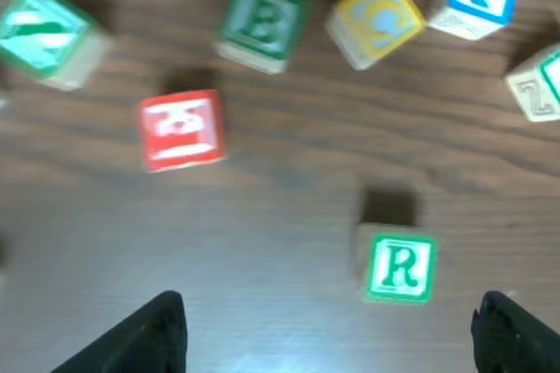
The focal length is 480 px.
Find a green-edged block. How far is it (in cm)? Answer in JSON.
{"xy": [402, 258], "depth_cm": 21.2}
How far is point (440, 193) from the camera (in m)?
0.246
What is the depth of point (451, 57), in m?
0.248
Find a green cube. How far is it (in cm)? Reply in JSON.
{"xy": [262, 27], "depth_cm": 20.3}
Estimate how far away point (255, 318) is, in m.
0.231
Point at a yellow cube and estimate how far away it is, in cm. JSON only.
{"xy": [376, 19], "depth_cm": 21.1}
